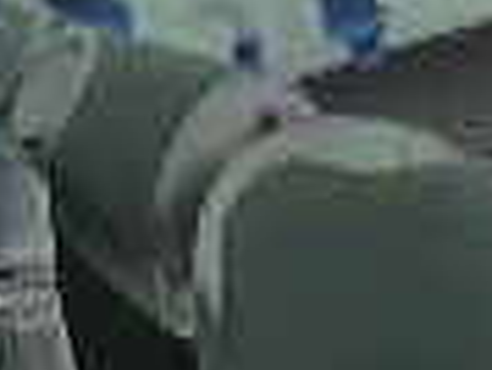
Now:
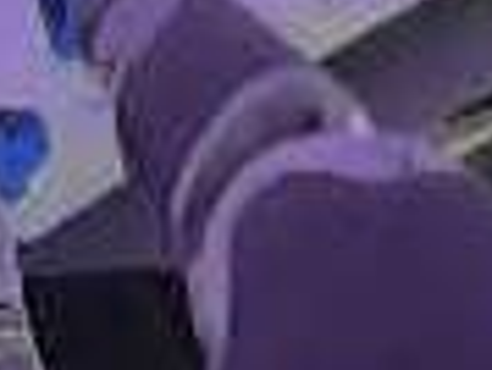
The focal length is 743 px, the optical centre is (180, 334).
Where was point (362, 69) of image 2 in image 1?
[455, 63]
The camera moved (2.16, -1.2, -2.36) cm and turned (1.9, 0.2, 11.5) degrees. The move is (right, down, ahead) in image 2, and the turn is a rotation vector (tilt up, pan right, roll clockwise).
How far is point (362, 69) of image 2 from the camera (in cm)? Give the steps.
Match in image 1: (455, 63)
Lens distortion: too large to triangulate
Depth ≈ 43.6 cm
